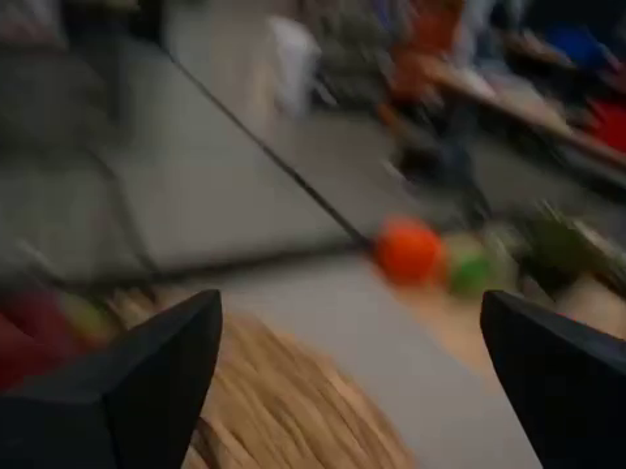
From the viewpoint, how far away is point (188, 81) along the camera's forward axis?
393.8 cm

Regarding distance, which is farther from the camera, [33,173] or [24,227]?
[33,173]

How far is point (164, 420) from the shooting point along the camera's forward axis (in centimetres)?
7.6

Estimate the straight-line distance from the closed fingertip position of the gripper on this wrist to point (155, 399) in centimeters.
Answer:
5.4

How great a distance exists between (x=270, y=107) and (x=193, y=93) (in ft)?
2.267

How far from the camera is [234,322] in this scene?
375mm

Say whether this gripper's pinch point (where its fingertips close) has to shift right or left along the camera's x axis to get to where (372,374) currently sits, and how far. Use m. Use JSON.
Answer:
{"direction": "right", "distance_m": 0.041}

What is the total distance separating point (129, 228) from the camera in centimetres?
189.2

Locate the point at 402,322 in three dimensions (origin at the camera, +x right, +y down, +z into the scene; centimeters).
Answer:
(9.5, 9.3, 44.4)

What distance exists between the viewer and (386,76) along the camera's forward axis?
164.06 inches

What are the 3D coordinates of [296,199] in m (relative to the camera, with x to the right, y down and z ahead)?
(-0.094, -0.203, 2.492)

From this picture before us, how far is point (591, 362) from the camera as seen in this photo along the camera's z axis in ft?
0.226

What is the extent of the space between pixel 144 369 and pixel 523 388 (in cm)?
7.5

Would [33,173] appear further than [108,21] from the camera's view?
No

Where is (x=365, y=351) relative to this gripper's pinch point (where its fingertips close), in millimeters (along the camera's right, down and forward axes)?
(38, 90, 287)

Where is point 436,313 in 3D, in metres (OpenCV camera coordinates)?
(0.138, 0.088, 0.470)

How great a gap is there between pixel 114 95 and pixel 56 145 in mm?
622

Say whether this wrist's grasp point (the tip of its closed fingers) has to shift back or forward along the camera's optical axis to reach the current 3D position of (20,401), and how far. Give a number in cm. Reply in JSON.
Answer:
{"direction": "back", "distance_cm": 6.6}

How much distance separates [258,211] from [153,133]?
3.669 ft

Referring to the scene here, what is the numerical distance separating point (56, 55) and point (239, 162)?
1.272 meters

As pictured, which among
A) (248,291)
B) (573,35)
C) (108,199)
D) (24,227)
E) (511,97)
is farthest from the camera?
(573,35)

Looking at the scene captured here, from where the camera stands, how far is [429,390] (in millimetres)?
373

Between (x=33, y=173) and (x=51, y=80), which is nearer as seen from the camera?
(x=33, y=173)

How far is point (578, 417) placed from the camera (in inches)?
2.83

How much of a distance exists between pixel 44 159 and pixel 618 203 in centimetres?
395.8

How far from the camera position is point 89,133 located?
103.30 inches

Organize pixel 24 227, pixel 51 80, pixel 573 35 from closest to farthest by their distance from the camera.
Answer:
pixel 24 227 → pixel 51 80 → pixel 573 35
